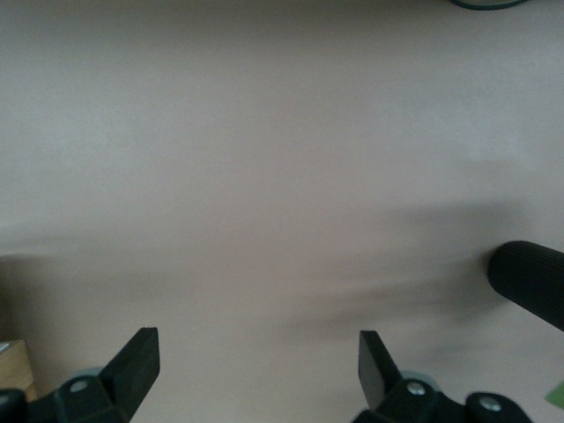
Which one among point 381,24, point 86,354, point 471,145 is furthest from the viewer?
point 86,354

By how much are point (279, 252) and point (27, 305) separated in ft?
1.324

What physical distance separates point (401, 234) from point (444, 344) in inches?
8.00

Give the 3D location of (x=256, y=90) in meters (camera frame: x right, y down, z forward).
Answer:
(-0.039, -0.176, 0.489)

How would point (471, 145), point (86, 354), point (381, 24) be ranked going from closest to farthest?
point (381, 24)
point (471, 145)
point (86, 354)

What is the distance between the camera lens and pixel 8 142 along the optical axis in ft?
1.609

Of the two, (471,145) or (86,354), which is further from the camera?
(86,354)

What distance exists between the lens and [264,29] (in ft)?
1.565

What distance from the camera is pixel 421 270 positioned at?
53.9 cm

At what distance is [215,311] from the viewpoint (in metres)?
0.539

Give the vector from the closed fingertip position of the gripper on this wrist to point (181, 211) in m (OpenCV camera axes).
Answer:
(-0.144, -0.061, 0.349)

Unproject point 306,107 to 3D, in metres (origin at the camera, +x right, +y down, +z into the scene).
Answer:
(0.032, -0.153, 0.495)

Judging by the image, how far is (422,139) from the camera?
1.666ft

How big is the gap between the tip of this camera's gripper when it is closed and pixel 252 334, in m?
0.408

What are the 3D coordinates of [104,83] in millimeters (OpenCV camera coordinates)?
(-256, -185, 481)

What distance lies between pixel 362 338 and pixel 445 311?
0.479 meters

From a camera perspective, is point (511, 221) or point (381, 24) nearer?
point (381, 24)

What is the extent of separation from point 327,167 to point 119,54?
1.105ft

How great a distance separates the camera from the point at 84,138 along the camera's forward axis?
49.2 cm

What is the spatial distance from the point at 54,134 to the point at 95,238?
0.162 metres

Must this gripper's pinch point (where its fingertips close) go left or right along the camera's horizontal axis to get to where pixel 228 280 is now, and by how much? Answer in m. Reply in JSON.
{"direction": "left", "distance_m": 0.076}

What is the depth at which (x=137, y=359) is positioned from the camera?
0.421 feet

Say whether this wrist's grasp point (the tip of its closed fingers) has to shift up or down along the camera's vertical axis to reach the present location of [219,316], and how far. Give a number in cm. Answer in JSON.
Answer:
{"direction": "down", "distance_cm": 10.5}

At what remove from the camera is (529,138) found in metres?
0.513

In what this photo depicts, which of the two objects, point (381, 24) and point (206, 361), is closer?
point (381, 24)

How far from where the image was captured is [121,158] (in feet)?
1.635

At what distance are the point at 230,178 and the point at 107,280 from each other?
25.0cm
